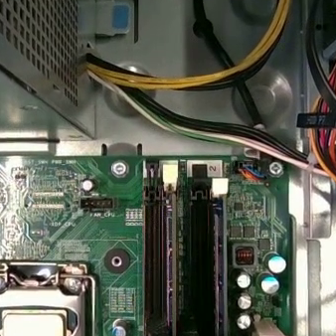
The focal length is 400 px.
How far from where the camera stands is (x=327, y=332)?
19.1 centimetres

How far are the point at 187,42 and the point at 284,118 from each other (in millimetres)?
60

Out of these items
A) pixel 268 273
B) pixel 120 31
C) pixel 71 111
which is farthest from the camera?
pixel 120 31

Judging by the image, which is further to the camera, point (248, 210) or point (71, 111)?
point (248, 210)

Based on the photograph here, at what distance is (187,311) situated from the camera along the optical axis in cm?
17.3

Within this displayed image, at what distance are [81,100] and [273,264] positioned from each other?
0.359 ft

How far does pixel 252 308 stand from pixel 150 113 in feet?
0.321

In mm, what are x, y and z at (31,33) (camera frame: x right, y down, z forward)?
(-36, -35, 103)

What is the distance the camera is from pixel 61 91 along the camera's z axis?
13.1 cm

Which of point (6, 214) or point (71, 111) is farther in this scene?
point (6, 214)

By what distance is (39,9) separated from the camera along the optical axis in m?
0.110

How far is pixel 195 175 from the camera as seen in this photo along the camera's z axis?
0.175 m

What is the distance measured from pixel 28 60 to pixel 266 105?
12.7 centimetres

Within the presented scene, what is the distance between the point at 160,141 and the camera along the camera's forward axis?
19.3 centimetres

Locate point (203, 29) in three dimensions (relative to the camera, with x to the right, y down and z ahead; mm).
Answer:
(17, -68, 197)

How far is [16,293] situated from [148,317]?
6.2 cm

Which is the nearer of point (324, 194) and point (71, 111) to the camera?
point (71, 111)

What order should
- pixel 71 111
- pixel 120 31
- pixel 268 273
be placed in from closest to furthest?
pixel 71 111
pixel 268 273
pixel 120 31

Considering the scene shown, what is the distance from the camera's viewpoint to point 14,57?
9.0 centimetres

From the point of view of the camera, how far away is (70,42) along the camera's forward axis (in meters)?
0.147

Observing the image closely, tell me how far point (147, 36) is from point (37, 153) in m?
0.080

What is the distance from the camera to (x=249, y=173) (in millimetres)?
184

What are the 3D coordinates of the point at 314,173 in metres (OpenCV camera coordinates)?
(0.068, 0.003, 0.187)
